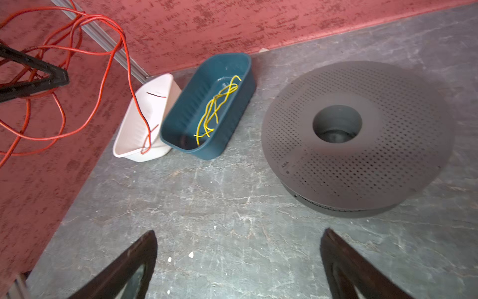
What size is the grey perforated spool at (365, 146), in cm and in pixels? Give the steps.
Physical size ≈ 19.4 cm
Edges: (316, 69), (400, 202)
Size in the image = √((400 − 316)² + (202 − 69)²) = 157 px
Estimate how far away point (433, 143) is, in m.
0.165
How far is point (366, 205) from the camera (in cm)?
16.7
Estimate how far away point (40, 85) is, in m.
0.193
